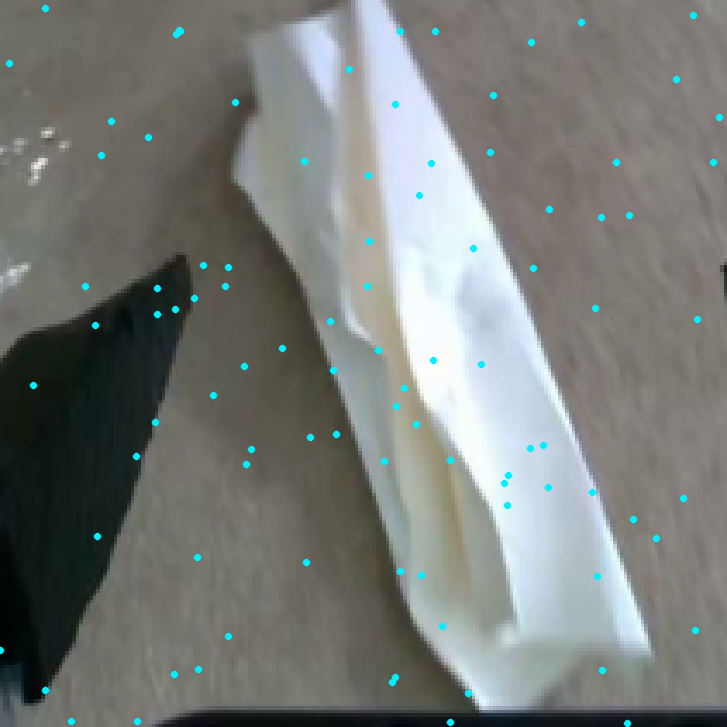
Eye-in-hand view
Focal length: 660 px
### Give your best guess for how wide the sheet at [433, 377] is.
Close to 3.3 inches.

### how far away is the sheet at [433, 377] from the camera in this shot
That's 10.1 inches.

